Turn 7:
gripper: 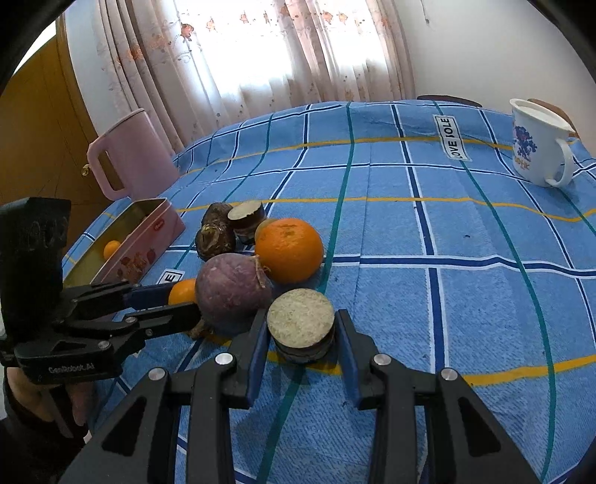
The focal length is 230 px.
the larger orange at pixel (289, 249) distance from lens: 14.2 centimeters
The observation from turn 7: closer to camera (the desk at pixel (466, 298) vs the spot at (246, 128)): The desk at pixel (466, 298)
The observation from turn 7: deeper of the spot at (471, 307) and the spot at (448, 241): The spot at (448, 241)
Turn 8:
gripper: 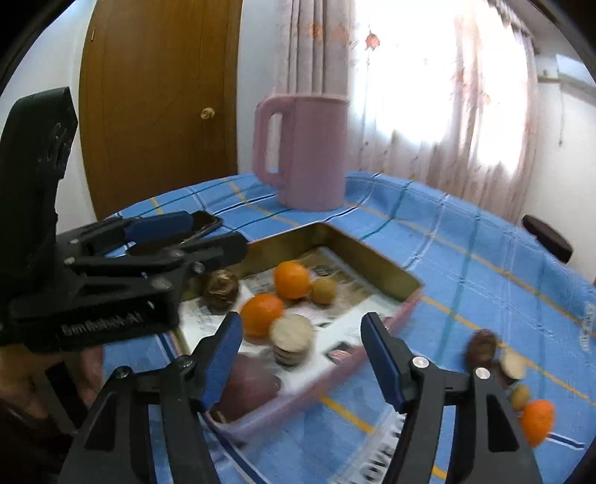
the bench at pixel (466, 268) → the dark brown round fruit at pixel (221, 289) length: 32.9 centimeters
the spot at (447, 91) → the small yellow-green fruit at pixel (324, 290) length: 144.6 centimeters
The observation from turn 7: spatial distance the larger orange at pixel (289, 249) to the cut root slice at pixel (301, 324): 5.3 centimeters
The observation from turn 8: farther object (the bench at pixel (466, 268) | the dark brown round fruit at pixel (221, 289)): The bench
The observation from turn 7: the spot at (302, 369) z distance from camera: 11.5 centimeters
